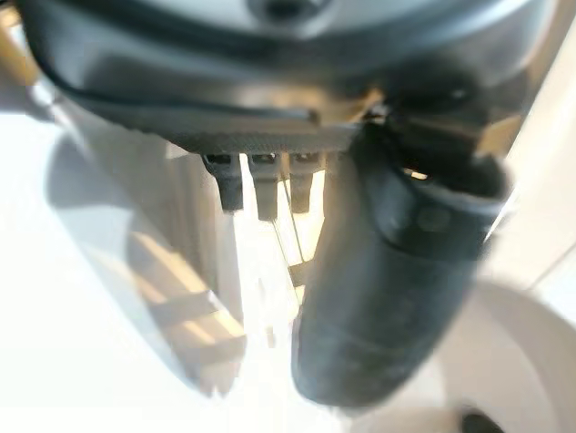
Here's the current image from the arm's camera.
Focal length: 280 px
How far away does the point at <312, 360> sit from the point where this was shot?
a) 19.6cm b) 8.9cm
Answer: b) 8.9cm
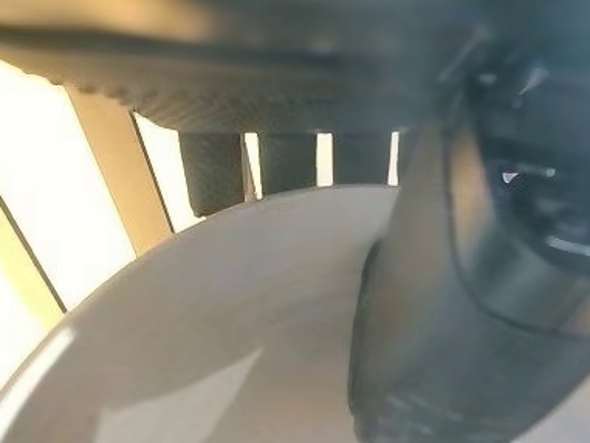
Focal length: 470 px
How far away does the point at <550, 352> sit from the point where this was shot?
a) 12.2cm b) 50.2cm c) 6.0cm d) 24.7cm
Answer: c) 6.0cm
